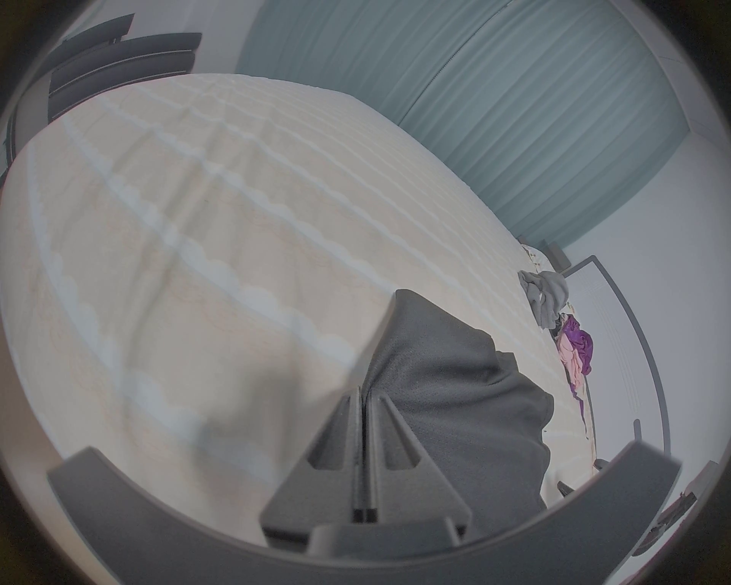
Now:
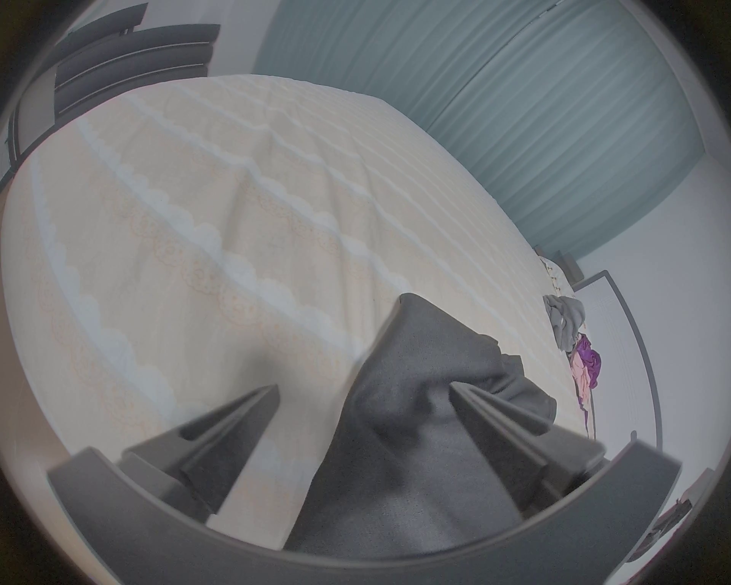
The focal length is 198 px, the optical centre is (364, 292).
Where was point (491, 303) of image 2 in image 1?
[414, 243]
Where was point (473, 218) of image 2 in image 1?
[417, 181]
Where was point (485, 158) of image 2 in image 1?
[460, 147]
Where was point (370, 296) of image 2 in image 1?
[207, 197]
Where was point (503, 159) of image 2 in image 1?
[478, 147]
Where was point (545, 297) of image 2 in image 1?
[520, 273]
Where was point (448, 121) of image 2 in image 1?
[420, 113]
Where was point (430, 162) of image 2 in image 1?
[379, 136]
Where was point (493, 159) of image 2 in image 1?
[468, 148]
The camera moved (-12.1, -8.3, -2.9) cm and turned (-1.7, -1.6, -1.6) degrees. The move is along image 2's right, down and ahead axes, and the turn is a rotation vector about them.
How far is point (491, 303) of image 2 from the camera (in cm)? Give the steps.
In image 1: (414, 243)
Lens distortion: too large to triangulate
Estimated depth ~ 26.9 cm
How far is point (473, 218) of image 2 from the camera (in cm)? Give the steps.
In image 1: (417, 181)
Lens distortion: too large to triangulate
Estimated depth ~ 42.2 cm
